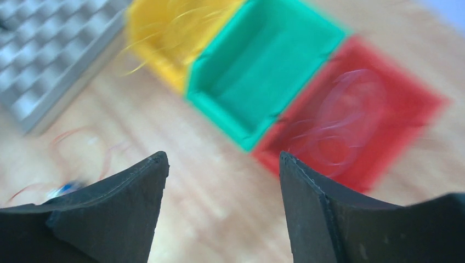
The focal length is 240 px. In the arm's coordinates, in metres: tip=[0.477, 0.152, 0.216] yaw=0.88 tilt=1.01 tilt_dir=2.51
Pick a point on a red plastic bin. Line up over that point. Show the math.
Red plastic bin: at (363, 108)
Spot straight below the gripper: (240, 159)
Offset right in the image ~ 0.171 m
Offset up in the image ~ 0.068 m
Image right, in the arm's axes = (cos(yaw), sin(yaw)) = (cos(0.88), sin(0.88)) = (0.637, 0.771)
Image up, in the arm's axes = (-sin(yaw), cos(yaw)) = (-0.771, 0.637)
Move = offset right * image right + offset up * image up = 0.171 * (0.637, 0.771) + 0.068 * (-0.771, 0.637) = (0.056, 0.175) m
Goal = tip + move = (0.477, 0.152) + (0.056, 0.175) = (0.533, 0.327) m
Length of the move = sqrt(0.056**2 + 0.175**2) = 0.184 m
Lined up before the move (within 0.02 m)? 0.184 >= 0.02, so no
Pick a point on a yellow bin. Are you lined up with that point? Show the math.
Yellow bin: at (173, 26)
Spot straight below the gripper: (240, 159)
Offset right in the image ~ -0.102 m
Offset up in the image ~ 0.208 m
Image right, in the arm's axes = (cos(yaw), sin(yaw)) = (cos(0.88), sin(0.88)) = (0.637, 0.771)
Image up, in the arm's axes = (-sin(yaw), cos(yaw)) = (-0.771, 0.637)
Move = offset right * image right + offset up * image up = -0.102 * (0.637, 0.771) + 0.208 * (-0.771, 0.637) = (-0.225, 0.054) m
Goal = tip + move = (0.477, 0.152) + (-0.225, 0.054) = (0.252, 0.206) m
Length of the move = sqrt((-0.225)**2 + 0.054**2) = 0.231 m
Lined up (within 0.02 m)? 0.231 >= 0.02, so no
